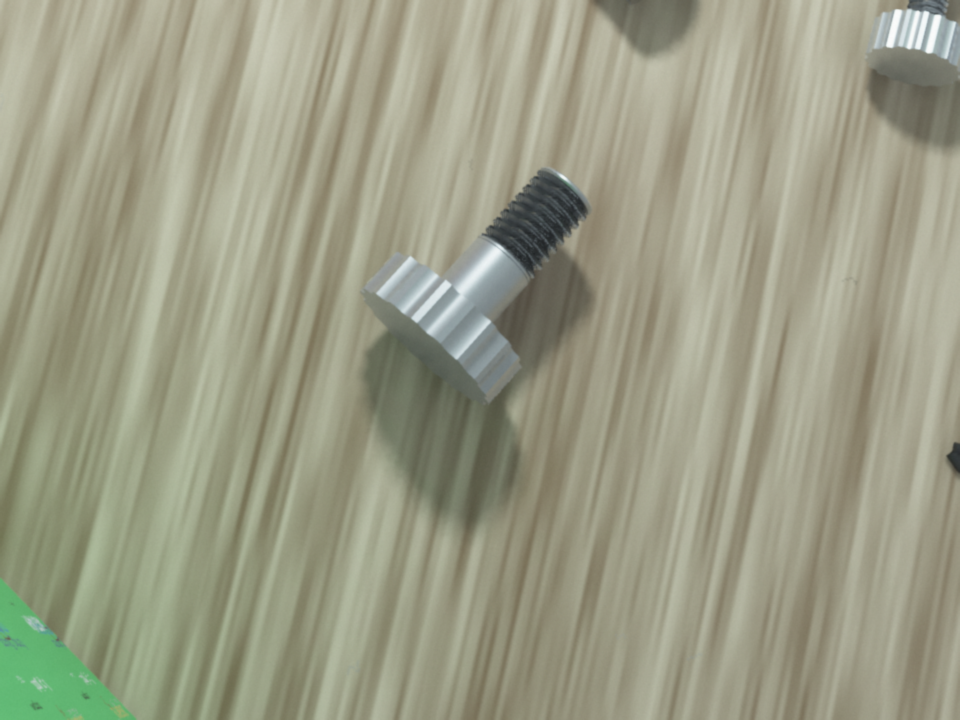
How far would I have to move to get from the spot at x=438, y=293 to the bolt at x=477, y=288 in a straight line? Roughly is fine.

0.02 m.

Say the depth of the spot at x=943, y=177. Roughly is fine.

0.56 m.

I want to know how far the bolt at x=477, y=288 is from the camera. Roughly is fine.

0.51 m.

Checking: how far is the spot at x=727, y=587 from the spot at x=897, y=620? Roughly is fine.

0.05 m.

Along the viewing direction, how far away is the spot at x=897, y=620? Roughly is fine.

0.54 m.

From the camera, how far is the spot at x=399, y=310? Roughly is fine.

0.49 m.

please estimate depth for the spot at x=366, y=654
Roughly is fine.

0.52 m.

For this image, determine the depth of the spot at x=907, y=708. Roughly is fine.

0.53 m.

